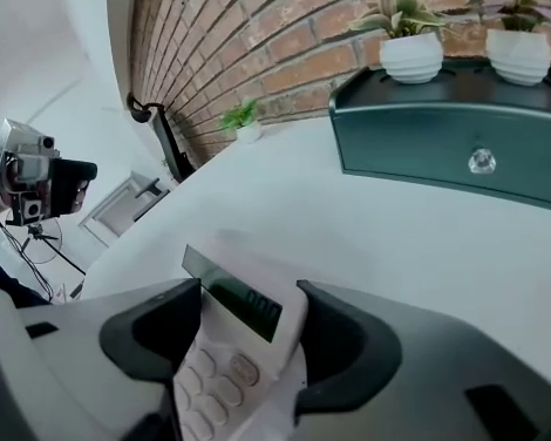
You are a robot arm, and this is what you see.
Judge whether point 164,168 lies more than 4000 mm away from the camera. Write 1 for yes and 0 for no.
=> 0
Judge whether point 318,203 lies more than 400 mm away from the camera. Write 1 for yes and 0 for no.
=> 0
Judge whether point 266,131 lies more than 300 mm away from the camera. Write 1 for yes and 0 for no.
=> 1
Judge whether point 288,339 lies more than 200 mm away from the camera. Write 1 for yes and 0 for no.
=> 0
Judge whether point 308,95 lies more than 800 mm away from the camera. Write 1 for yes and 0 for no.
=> 0
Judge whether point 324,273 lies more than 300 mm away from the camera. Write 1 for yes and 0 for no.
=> 0
